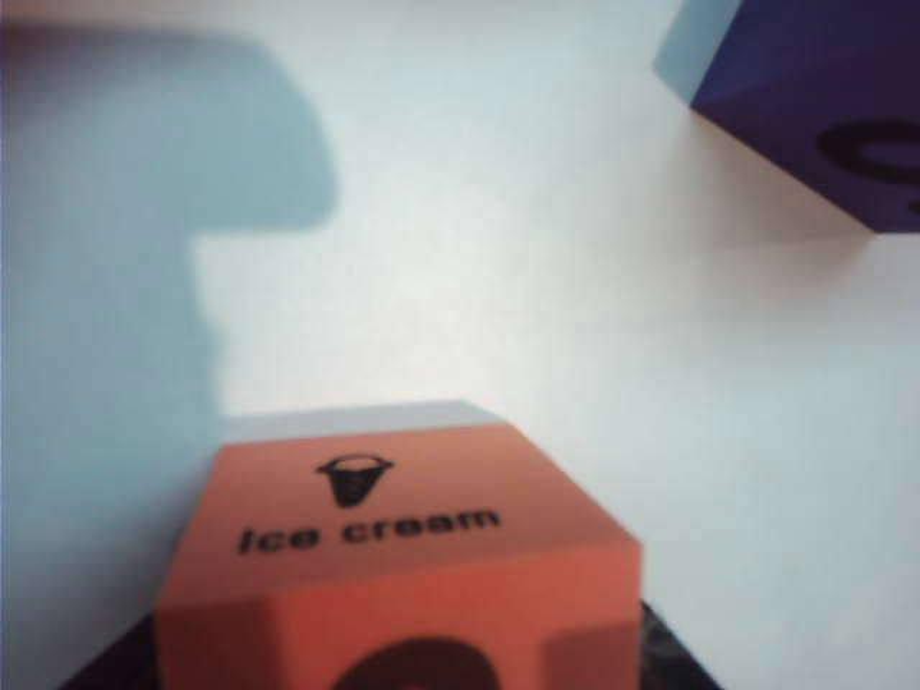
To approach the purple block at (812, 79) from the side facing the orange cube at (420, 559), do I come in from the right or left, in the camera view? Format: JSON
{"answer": "left"}
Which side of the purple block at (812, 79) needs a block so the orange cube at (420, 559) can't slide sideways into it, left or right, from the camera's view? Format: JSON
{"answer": "left"}
